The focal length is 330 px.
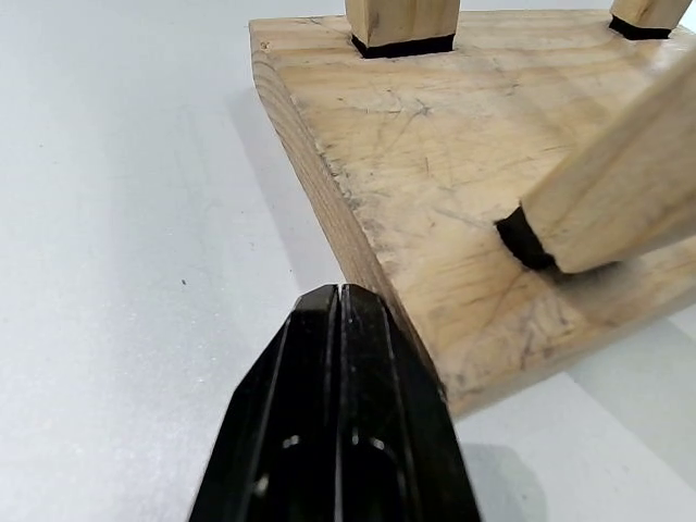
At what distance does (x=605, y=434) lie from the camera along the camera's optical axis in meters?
0.101

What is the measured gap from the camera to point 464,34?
0.163 m

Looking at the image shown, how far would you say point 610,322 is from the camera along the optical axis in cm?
7.9

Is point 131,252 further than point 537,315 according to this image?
Yes

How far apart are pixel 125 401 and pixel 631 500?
146 millimetres

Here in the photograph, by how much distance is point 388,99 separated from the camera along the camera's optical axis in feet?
0.407

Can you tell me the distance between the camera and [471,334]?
74 mm

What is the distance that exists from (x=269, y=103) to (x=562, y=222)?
0.405ft

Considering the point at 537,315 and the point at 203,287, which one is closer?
the point at 537,315

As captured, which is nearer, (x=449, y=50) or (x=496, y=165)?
(x=496, y=165)

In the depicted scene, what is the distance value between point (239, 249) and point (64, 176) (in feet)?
0.261

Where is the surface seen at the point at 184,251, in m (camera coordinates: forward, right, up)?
(0.121, -0.060, 0.010)

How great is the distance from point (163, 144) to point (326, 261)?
9.5cm

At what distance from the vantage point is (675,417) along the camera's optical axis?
0.347 feet

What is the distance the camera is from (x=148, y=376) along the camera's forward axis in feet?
0.321

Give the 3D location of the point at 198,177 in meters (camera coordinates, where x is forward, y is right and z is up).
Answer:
(0.141, -0.063, 0.043)

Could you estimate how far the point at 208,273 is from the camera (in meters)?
0.117

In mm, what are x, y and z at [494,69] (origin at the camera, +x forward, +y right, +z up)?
(147, 66, 93)

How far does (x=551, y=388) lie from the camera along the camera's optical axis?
0.105 metres

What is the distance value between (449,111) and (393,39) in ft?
0.148

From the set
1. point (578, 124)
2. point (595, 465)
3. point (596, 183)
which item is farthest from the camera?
point (578, 124)

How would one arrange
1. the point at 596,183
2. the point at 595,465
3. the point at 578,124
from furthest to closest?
the point at 578,124, the point at 595,465, the point at 596,183

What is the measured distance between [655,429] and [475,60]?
0.159m
